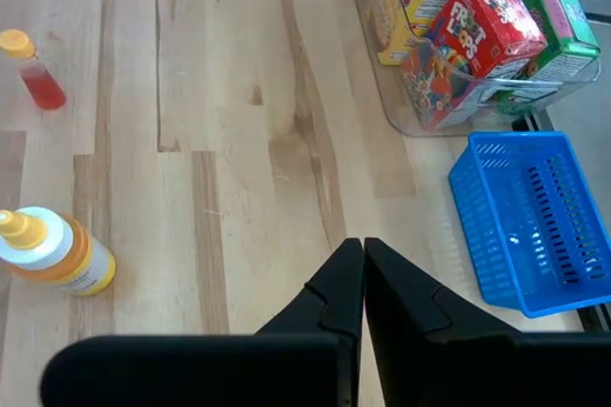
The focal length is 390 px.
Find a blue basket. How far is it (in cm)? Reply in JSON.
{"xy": [549, 272], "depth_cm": 36.3}
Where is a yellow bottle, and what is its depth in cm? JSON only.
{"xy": [52, 252], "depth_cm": 17.6}
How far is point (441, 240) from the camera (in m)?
0.346
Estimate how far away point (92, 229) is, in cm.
26.7
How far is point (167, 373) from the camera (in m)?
0.036
